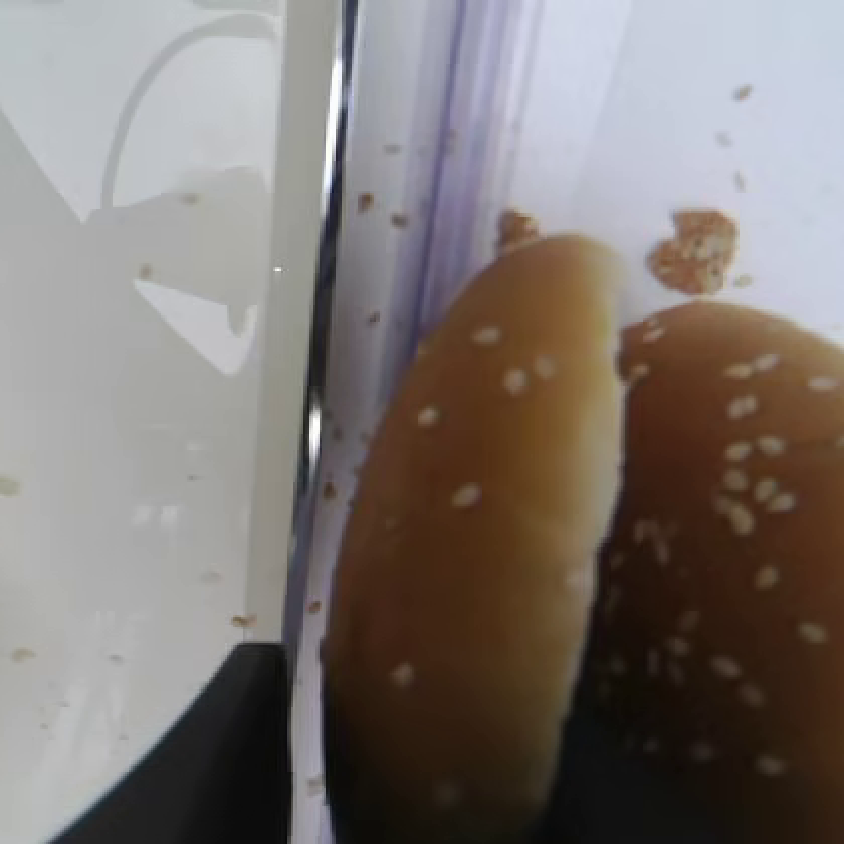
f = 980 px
Question: If you cut the picture in two and binned the half with the domed sesame bun at column 812, row 611, which half, right or left, did you bin?
Answer: right

Question: With a depth crop keeping only points farther than some threshold, which of the crumb at column 692, row 262 or the domed sesame bun at column 812, row 611 could be kept while the other is removed?
Answer: the crumb

Question: Which half of the picture would contain the domed sesame bun at column 812, row 611, right or left, after a flip that keeps the left and right edges where they are?
Answer: right

